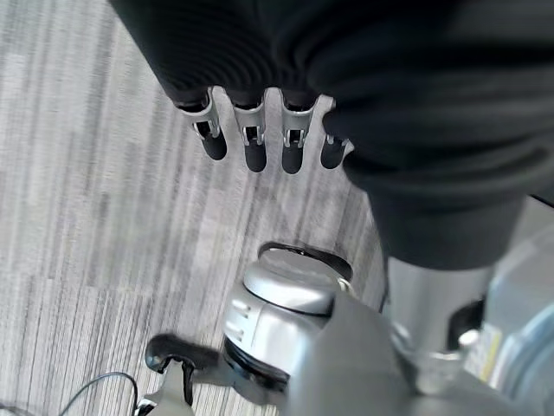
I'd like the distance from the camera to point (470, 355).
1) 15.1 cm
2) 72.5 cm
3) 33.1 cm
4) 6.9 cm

3) 33.1 cm

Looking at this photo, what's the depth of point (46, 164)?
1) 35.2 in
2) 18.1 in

2) 18.1 in

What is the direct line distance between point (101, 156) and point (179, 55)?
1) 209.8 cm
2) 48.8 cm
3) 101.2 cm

2) 48.8 cm

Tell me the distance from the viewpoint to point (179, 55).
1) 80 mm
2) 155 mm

1) 80 mm

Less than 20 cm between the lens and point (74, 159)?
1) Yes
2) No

2) No

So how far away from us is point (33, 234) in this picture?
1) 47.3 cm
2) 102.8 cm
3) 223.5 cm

1) 47.3 cm

